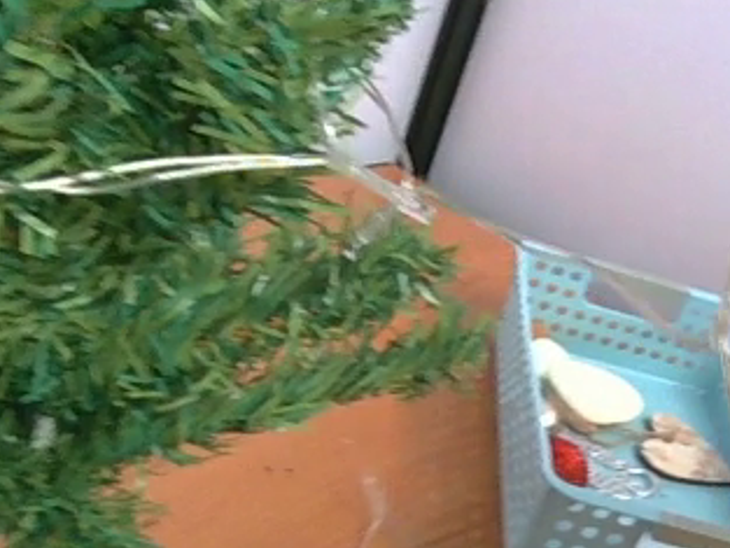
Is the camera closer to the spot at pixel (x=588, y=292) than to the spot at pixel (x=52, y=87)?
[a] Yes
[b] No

b

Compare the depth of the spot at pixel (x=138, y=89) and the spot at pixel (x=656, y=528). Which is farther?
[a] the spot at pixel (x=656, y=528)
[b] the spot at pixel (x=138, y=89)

a

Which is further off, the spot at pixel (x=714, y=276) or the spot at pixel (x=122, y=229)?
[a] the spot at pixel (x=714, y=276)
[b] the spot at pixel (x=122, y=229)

a

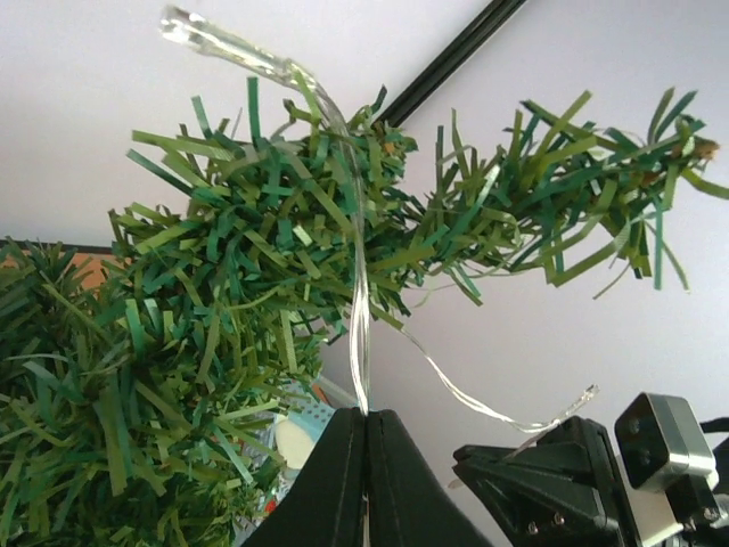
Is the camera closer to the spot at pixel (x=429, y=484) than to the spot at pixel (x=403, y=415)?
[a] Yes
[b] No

a

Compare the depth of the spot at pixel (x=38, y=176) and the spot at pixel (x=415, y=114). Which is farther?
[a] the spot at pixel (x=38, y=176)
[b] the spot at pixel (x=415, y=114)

b

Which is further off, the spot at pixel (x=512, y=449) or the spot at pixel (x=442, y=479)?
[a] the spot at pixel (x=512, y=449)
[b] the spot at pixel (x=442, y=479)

b

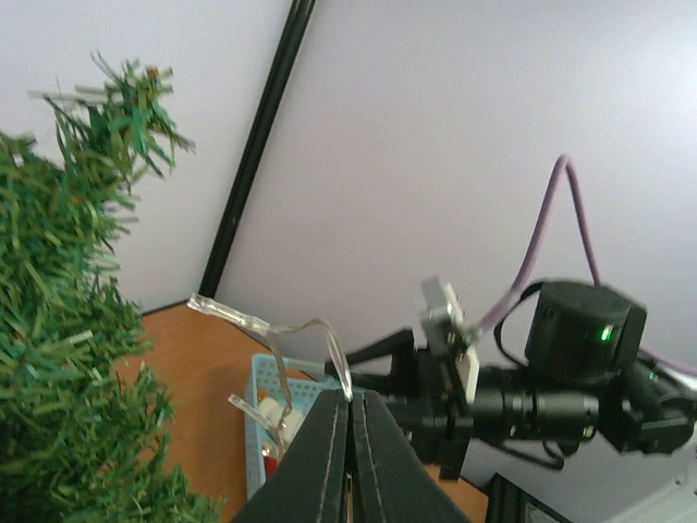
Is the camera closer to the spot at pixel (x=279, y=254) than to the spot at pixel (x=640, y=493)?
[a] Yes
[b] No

b

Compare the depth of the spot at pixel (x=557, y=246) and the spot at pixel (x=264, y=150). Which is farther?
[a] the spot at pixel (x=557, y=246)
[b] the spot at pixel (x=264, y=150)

b

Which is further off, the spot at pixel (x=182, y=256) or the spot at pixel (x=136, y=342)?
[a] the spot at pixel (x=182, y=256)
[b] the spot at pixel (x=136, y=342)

a

